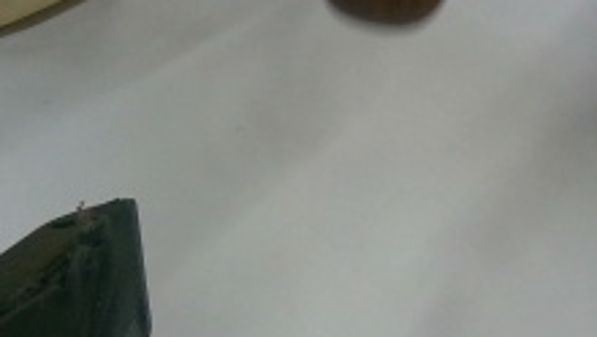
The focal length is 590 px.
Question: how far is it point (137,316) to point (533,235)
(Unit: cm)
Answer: Around 16.1 centimeters.

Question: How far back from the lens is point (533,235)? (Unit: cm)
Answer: Around 20.7 centimeters.

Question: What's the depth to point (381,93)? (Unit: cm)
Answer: Around 24.6 centimeters.

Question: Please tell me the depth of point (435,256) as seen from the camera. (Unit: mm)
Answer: Around 195 millimeters.

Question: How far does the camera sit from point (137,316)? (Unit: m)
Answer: Around 0.091 meters.

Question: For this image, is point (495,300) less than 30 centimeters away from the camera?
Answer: Yes.

